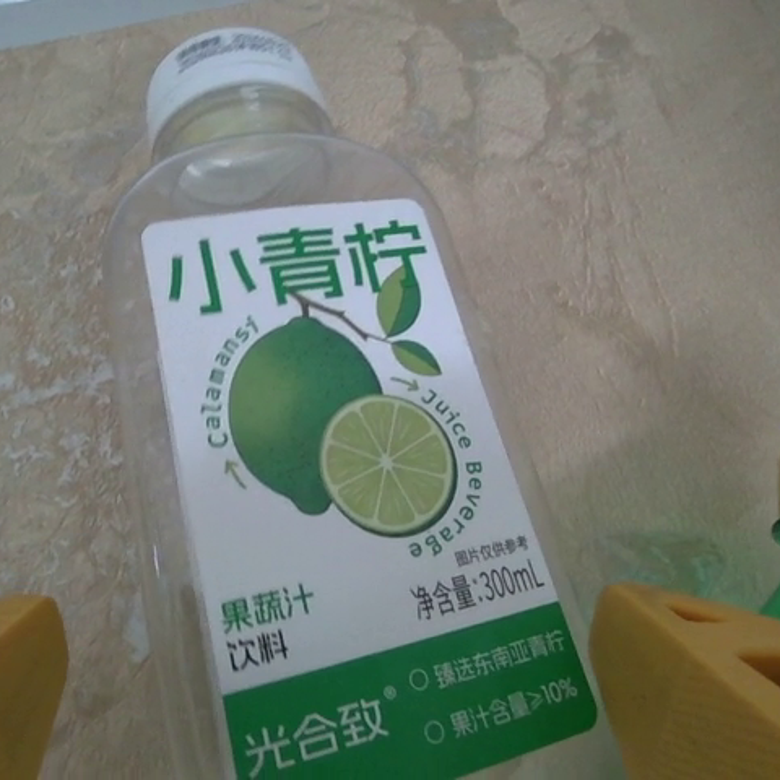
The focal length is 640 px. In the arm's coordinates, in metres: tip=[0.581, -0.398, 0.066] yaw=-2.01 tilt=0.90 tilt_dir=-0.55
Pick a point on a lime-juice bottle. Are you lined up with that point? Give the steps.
Lime-juice bottle: pixel (356, 488)
Going straight down, the gripper lands at: (322, 617)
Offset right in the image: about 0.004 m
Offset up in the image: about 0.019 m
Image right, in the arm's axes = (cos(yaw), sin(yaw)) = (cos(-2.01), sin(-2.01)) = (-0.425, -0.905)
Image up, in the arm's axes = (-sin(yaw), cos(yaw)) = (0.905, -0.425)
Move = offset right * image right + offset up * image up = 0.004 * (-0.425, -0.905) + 0.019 * (0.905, -0.425) = (0.015, -0.012) m
Target = tip + move = (0.581, -0.398) + (0.015, -0.012) = (0.596, -0.410) m
Distance to move = sqrt(0.015^2 + (-0.012)^2) = 0.019 m
Lined up (within 0.02 m)? 0.019 < 0.02, so yes
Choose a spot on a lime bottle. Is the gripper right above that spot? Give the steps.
Lime bottle: pixel (307, 439)
Going straight down, the gripper lands at: (322, 617)
Offset right in the image: about -0.003 m
Offset up in the image: about 0.026 m
Image right, in the arm's axes = (cos(yaw), sin(yaw)) = (cos(-2.01), sin(-2.01)) = (-0.425, -0.905)
Image up, in the arm's axes = (-sin(yaw), cos(yaw)) = (0.905, -0.425)
Move = offset right * image right + offset up * image up = -0.003 * (-0.425, -0.905) + 0.026 * (0.905, -0.425) = (0.025, -0.008) m
Target = tip + move = (0.581, -0.398) + (0.025, -0.008) = (0.606, -0.406) m
Distance to move = sqrt(0.025^2 + (-0.008)^2) = 0.026 m
Lined up (within 0.02 m)? 0.026 >= 0.02, so no
